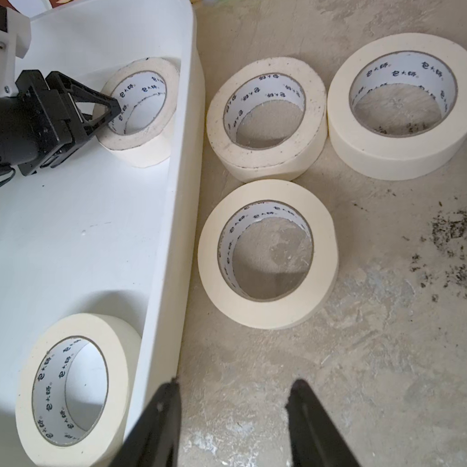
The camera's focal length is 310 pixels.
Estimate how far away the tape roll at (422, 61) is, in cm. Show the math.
Physical size ≈ 12.2 cm
Opposite edges: (402, 34), (411, 178)
Size in the image = √((411 − 402)² + (178 − 34)²) = 144 px
Depth = focal length × physical size / size in the image = 310 × 12.2 / 144 = 26.3 cm
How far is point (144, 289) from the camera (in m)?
0.311
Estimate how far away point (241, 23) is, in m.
0.390
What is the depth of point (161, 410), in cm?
8.0
